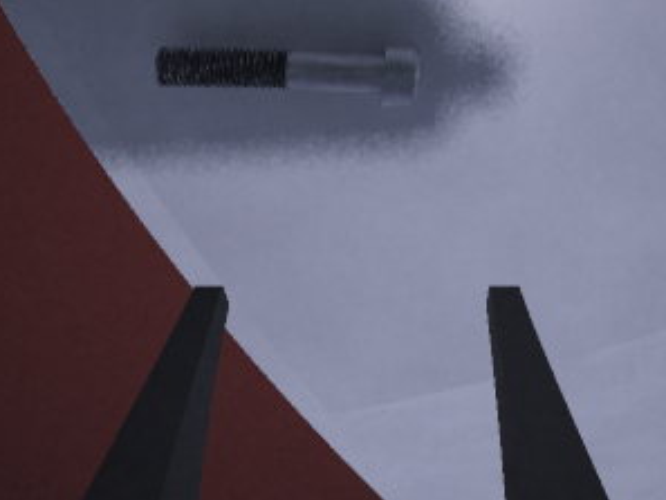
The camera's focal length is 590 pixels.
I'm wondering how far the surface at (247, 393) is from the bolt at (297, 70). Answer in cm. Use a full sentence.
The vector from the bolt at (297, 70) to the surface at (247, 393) has a length of 148.5 centimeters.

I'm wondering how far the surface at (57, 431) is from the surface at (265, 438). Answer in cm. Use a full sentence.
The vector from the surface at (265, 438) to the surface at (57, 431) has a length of 73.9 centimeters.

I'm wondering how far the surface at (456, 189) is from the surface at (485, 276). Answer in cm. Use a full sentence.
The vector from the surface at (485, 276) to the surface at (456, 189) has a length of 3.9 centimeters.

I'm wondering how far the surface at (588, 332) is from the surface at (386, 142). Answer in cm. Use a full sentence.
The vector from the surface at (386, 142) to the surface at (588, 332) has a length of 11.8 centimeters.

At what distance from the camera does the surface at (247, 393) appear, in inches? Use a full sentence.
From the lens, the surface at (247, 393) is about 60.5 inches away.

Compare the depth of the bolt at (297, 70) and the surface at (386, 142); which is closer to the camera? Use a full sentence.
Depth-wise, of the bolt at (297, 70) and the surface at (386, 142), the nearer is the bolt at (297, 70).

